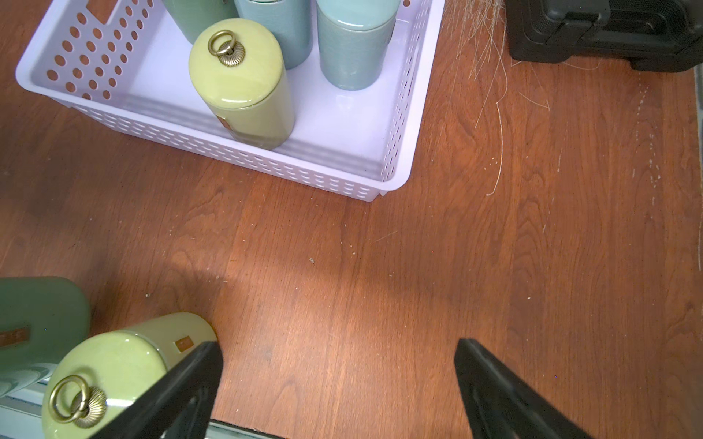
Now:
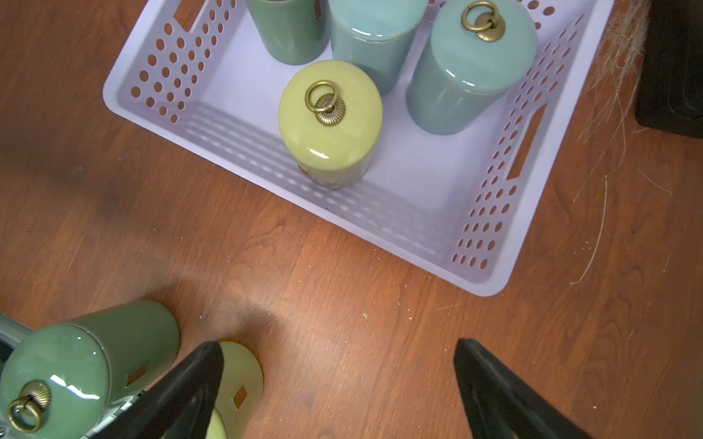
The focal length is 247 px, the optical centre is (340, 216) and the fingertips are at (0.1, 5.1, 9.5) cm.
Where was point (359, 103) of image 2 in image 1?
[257, 46]
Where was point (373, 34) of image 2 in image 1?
out of view
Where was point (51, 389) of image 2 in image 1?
out of view
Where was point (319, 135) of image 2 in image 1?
[225, 76]
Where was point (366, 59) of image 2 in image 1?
[270, 23]
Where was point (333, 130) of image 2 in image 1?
[236, 70]
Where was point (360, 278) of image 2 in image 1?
[302, 226]
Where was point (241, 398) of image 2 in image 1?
[186, 345]
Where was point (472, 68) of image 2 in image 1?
[356, 10]
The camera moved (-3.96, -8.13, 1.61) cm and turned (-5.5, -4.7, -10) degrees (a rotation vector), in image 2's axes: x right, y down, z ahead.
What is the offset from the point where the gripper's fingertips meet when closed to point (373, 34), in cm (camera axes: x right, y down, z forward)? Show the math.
Match in image 1: out of view, so can't triangulate
Estimated depth ≈ 18.8 cm
Right of the camera ≈ 2.5 cm
Down from the camera ≈ -12.9 cm
Offset = (right, down, depth) − fingertips = (2.5, -12.9, 18.8) − (0.1, 5.1, 9.5) = (2.4, -18.0, 9.3) cm
Between the fingers? no
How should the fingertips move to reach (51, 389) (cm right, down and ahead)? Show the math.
Match in image 1: out of view, so can't triangulate
Estimated depth ≈ 16.6 cm
Right of the camera ≈ -19.5 cm
Down from the camera ≈ 10.9 cm
Offset = (right, down, depth) − fingertips = (-19.5, 10.9, 16.6) − (0.1, 5.1, 9.5) = (-19.6, 5.8, 7.1) cm
Between the fingers? no
